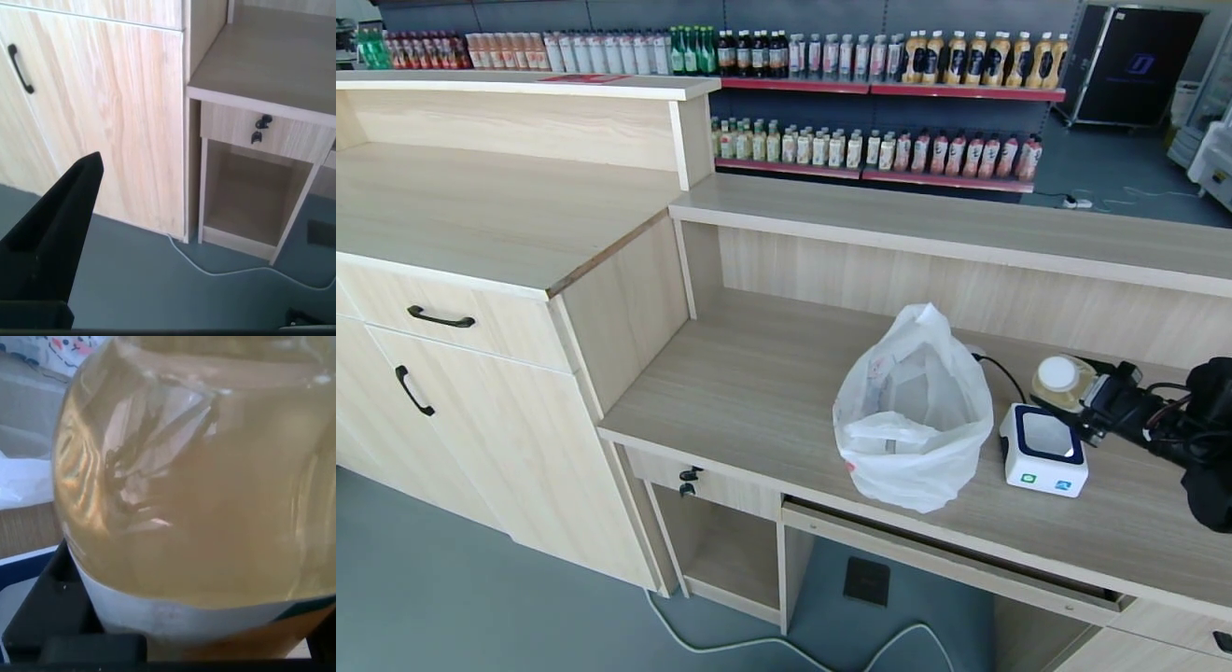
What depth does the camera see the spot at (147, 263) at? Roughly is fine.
~1045 mm
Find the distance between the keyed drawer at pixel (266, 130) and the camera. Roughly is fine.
~635 mm
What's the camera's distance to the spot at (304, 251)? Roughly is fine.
~1049 mm
